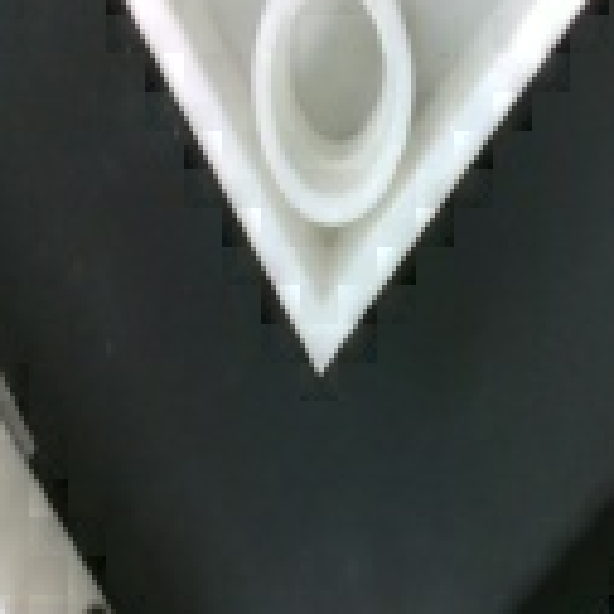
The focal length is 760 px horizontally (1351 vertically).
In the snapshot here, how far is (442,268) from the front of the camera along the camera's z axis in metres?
0.188

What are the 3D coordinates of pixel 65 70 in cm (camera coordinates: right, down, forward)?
(-5.6, -3.1, 18.5)

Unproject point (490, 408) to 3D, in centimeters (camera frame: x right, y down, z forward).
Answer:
(4.7, 1.5, 19.4)

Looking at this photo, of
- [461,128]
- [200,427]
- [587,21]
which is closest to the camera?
[461,128]

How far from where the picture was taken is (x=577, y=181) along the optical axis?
18.2cm

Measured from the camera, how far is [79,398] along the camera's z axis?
20.1 cm

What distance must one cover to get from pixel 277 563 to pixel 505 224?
0.078m

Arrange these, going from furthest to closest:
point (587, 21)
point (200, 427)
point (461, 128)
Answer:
point (200, 427) > point (587, 21) > point (461, 128)

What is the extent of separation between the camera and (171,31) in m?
0.151

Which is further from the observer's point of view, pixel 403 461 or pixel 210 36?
pixel 403 461

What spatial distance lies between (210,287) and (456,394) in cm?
6.4

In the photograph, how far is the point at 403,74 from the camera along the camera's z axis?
0.486 ft

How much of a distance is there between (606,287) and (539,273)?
0.017 m

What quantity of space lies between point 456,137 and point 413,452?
64 millimetres

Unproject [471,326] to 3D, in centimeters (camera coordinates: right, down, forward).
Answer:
(4.2, 0.3, 19.0)

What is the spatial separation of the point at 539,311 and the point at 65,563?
12.4 centimetres

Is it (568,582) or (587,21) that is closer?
(587,21)

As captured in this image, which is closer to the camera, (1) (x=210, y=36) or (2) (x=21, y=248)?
(1) (x=210, y=36)

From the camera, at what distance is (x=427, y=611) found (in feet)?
0.675

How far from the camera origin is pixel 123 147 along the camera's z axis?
18.8 centimetres

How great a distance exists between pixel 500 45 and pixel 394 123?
0.075 feet

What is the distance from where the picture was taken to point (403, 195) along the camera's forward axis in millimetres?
154

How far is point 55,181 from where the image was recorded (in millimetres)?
191
